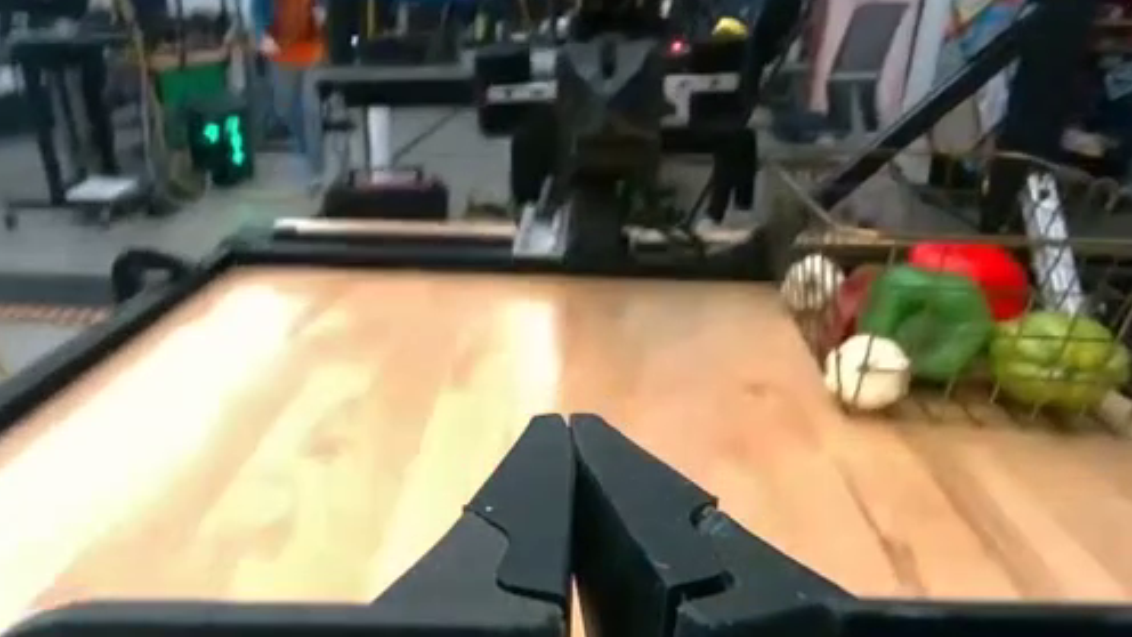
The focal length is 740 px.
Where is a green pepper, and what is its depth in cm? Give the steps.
Position in the image: (927, 311)
Edge pixels: (881, 277), (976, 356)
Apparent span = sqrt((976 - 881)^2 + (356 - 277)^2) = 124 px
True span ≈ 7.6 cm
Depth = focal length * true span / apparent span = 740 * 7.6 / 124 = 45.4 cm
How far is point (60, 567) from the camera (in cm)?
33.7
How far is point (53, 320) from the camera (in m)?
2.93
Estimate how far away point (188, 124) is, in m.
5.08
